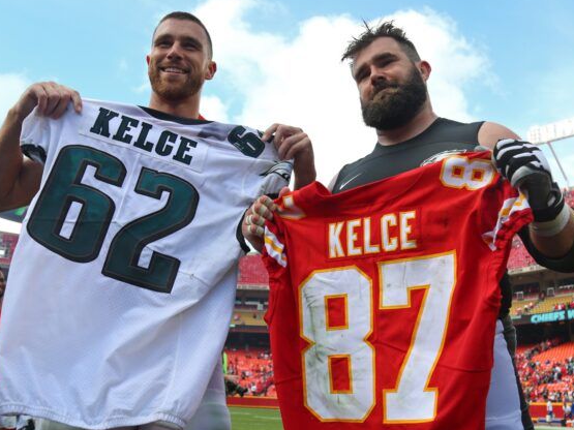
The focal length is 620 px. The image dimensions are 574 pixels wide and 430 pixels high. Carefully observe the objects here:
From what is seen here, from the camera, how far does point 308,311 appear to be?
8.25ft

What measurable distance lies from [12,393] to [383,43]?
2062 mm

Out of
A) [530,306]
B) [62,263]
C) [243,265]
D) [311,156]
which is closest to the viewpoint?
[62,263]

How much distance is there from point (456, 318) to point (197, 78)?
4.59 ft

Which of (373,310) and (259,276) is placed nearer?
(373,310)

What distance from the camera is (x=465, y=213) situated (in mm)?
2293

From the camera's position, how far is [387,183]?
2485mm

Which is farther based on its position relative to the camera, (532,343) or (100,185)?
(532,343)

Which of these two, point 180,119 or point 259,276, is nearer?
point 180,119

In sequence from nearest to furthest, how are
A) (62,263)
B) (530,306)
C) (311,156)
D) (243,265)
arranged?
(62,263), (311,156), (530,306), (243,265)

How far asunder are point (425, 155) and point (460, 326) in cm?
74

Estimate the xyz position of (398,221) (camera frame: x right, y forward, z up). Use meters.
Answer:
(0.44, 2.44, -0.03)

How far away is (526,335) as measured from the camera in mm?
38064

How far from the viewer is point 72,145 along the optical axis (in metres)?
2.39

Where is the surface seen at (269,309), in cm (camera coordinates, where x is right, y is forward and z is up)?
(-7, 250, -38)

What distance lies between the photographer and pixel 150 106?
266 centimetres

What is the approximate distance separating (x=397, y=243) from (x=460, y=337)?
1.47ft

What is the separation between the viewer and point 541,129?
45.2m

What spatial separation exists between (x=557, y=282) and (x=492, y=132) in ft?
126

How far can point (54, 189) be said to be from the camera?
2330 millimetres

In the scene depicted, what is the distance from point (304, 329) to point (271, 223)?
456mm

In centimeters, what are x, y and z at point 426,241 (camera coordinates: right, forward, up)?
(53, 235, -10)

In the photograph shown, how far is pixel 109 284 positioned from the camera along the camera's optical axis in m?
2.21
